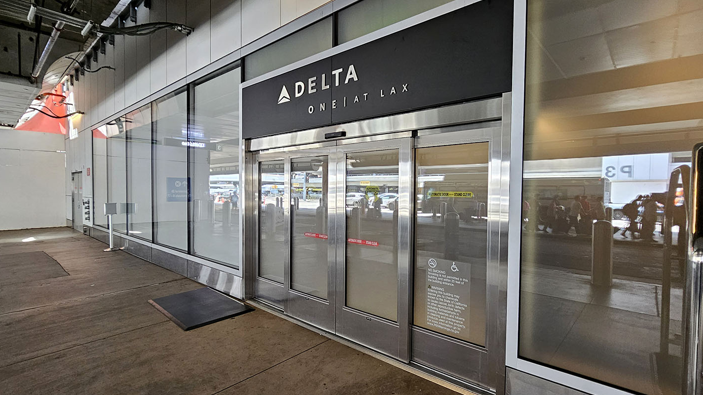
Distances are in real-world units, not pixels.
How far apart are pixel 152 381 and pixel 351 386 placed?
190 cm

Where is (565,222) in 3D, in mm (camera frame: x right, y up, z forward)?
(1643, -193, 2528)

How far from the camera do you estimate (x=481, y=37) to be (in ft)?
9.37

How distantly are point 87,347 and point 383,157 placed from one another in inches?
159

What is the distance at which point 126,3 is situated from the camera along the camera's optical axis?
8.41 meters

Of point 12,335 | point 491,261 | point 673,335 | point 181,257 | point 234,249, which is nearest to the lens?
point 673,335

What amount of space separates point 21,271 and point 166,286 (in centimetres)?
409

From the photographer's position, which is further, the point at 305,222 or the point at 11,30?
the point at 11,30

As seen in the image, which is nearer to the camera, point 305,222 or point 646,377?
point 646,377

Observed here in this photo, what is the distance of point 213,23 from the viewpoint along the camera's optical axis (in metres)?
6.18

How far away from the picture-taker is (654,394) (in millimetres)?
2206

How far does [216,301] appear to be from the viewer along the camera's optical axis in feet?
18.5

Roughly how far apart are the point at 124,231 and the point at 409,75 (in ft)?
34.9

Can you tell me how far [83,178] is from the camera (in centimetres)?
1416

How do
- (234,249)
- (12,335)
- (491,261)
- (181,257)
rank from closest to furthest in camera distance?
(491,261), (12,335), (234,249), (181,257)

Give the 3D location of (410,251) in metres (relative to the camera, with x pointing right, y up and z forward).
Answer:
(0.61, -0.55, 3.49)

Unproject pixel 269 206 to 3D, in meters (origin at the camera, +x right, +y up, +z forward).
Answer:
(-1.28, -0.14, 5.45)

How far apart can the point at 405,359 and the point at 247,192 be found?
3.56 metres

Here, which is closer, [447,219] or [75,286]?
[447,219]

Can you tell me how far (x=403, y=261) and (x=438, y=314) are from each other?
61 centimetres

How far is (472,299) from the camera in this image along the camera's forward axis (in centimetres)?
312

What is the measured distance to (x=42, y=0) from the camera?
652cm

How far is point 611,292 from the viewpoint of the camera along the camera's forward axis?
2350 millimetres
